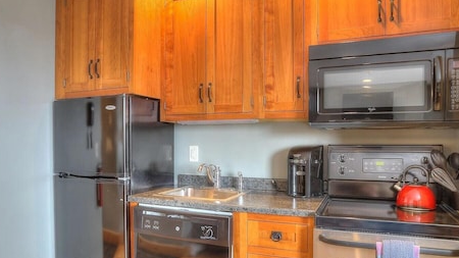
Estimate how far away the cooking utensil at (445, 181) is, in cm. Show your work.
Edges: (430, 173), (457, 189)
True size ≈ 16.2 cm
Apparent size = sqrt((457 - 430)^2 + (189 - 173)^2) = 31 px
Focal length ≈ 320 px
Depth = focal length * true size / apparent size = 320 * 16.2 / 31 = 167.2 cm
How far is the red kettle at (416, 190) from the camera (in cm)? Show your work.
Edges: (415, 164), (415, 210)
True size ≈ 23.7 cm
Apparent size = 210 - 164 = 46 px
Depth = focal length * true size / apparent size = 320 * 23.7 / 46 = 164.9 cm
